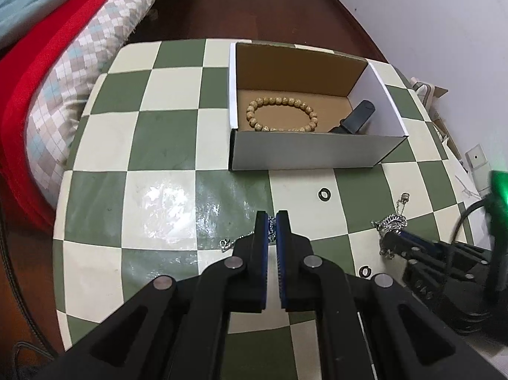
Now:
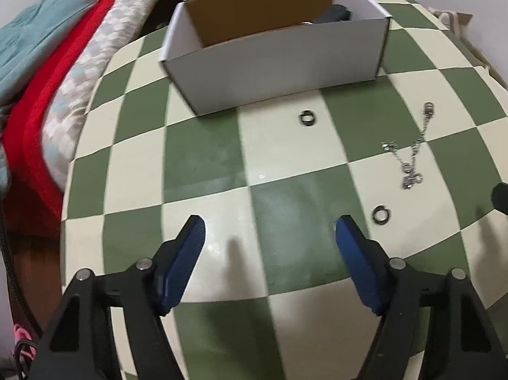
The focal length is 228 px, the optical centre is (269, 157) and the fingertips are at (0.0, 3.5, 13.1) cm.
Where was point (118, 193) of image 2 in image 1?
[138, 229]
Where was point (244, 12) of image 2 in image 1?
[282, 71]
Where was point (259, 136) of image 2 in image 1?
[287, 202]
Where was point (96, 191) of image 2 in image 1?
[108, 220]
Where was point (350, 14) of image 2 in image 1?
[374, 111]
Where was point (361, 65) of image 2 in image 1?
[369, 159]
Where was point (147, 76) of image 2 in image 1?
[167, 100]
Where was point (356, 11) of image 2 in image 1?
[380, 112]
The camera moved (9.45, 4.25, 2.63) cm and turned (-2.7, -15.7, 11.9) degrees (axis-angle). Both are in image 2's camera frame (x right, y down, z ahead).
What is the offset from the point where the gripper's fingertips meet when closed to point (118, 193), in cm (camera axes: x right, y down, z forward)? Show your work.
Match in image 1: (138, 229)
Lens distortion: too large to triangulate
Depth ≈ 18.5 cm
Right of the camera ≈ -14.8 cm
Down from the camera ≈ 3.6 cm
Offset = (right, down, depth) - fingertips = (-14.8, 3.6, 18.5) - (0.0, 3.5, 13.1) = (-14.8, 0.1, 5.4) cm
Is that point where the fingertips would close? no
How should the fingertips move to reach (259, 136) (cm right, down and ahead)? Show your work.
Match in image 1: (287, 202)
Lens distortion: small
Without the rotation = (287, 202) rotated by (2.7, 15.7, -11.9) degrees = (361, 182)
Parallax in x = 361 - 259 = 102 px
Pixels from centre = 361 - 269 = 92 px
Depth = (focal length × move right - pixels from centre × move ahead) / parallax = (228 × 9.45 - 92 × 2.63) / 102 = (2154.6 - 241.96) / 102 = 1912.64 / 102 = 18.8 cm
Right of the camera = (x - centre x) × depth / focal length = (259 - 269) × 18.8 / 228 = -0.8 cm
Down from the camera = (y - centre y) × depth / focal length = (136 - 157) × 18.8 / 228 = -1.7 cm
Offset = (right, down, depth) - fingertips = (-0.8, -1.7, 18.8) - (0.0, 3.5, 13.1) = (-0.8, -5.2, 5.7) cm
Is that point where the fingertips would close? no
